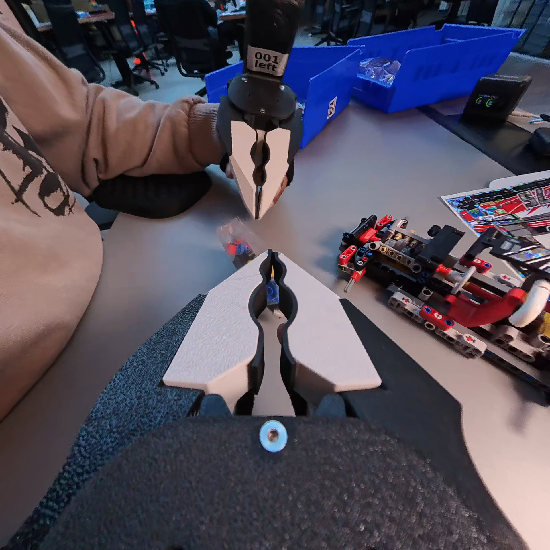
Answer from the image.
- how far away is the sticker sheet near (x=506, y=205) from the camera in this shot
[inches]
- 11.1 inches
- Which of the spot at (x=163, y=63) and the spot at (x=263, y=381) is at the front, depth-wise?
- the spot at (x=263, y=381)
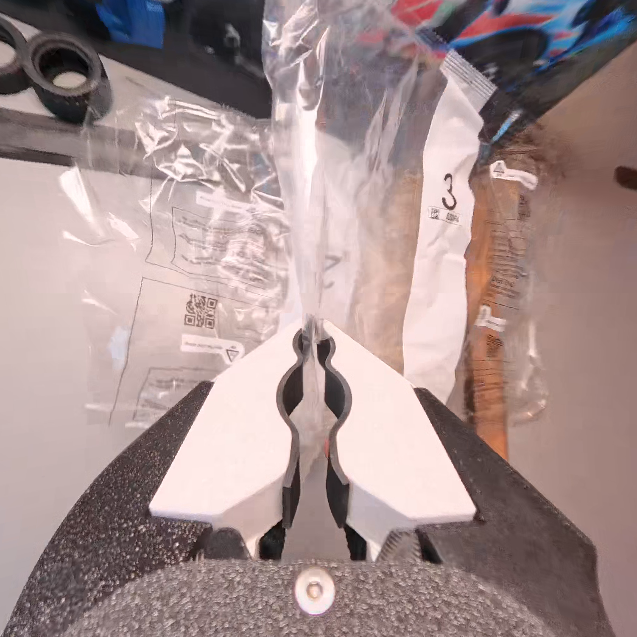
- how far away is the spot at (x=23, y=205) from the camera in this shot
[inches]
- 8.6 inches
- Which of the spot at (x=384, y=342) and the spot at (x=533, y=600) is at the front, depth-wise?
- the spot at (x=533, y=600)
